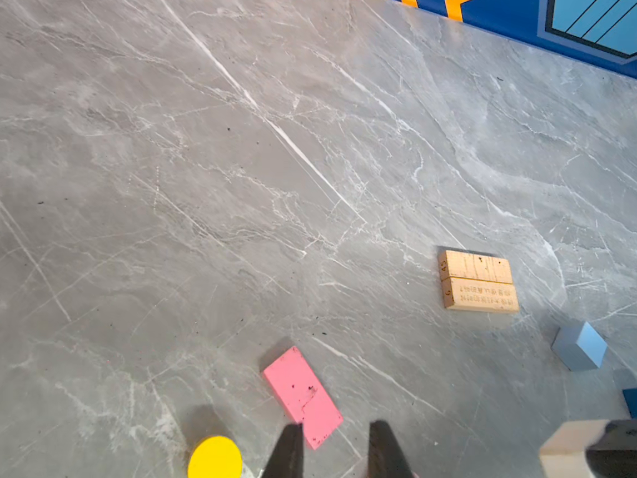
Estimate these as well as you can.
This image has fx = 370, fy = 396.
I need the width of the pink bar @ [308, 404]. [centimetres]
Just about 2.9 centimetres.
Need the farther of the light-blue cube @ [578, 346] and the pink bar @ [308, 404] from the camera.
I'd go with the light-blue cube.
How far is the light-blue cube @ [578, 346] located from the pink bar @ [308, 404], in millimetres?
Around 261 millimetres.
